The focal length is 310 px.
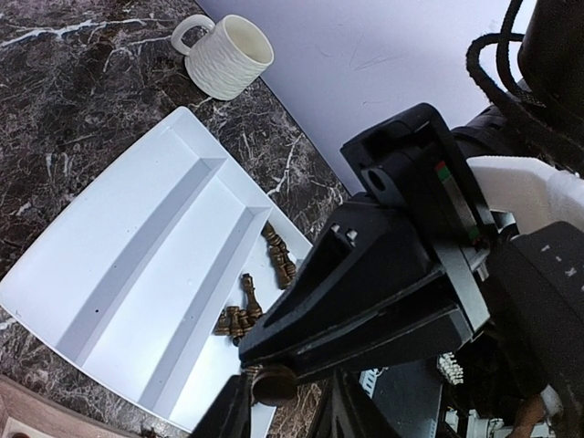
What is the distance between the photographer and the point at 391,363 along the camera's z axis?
0.326 feet

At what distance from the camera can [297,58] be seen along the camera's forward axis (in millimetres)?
537

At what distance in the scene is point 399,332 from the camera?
95mm

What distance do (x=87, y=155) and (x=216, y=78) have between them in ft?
0.652

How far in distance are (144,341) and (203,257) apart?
10.8 centimetres

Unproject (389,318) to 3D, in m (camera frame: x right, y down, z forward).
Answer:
(0.036, 0.034, 0.099)

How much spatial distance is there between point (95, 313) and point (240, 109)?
1.128 ft

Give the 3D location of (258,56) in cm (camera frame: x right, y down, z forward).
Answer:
(-3.6, -23.1, 39.9)

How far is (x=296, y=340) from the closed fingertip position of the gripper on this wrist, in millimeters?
16

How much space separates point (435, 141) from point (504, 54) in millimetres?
68

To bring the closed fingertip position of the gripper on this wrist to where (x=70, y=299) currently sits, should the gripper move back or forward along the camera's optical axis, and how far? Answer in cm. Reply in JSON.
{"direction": "forward", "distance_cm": 11.3}

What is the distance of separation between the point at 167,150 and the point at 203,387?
251mm

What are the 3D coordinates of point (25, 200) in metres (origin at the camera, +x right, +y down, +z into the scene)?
(-0.216, -0.017, 0.199)

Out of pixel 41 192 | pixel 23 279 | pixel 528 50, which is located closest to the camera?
pixel 528 50

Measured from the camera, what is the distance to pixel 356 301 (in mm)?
95

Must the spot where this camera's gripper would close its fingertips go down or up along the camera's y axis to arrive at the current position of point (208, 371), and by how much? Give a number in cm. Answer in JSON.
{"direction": "down", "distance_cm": 9.4}

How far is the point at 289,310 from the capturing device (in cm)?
12.2

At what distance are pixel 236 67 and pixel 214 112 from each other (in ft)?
0.230

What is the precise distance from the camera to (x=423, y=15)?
0.412 m

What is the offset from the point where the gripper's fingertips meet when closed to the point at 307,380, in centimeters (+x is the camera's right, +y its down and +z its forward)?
(0.6, 0.5, 1.3)

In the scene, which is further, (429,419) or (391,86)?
(429,419)

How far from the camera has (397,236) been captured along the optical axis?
88 millimetres

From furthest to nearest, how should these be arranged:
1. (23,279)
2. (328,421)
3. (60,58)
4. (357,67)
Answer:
1. (357,67)
2. (328,421)
3. (60,58)
4. (23,279)

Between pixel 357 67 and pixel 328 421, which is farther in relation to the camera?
pixel 357 67

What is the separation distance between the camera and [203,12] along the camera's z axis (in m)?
0.460

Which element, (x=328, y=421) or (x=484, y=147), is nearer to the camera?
(x=484, y=147)

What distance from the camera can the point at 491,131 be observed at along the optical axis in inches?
4.21
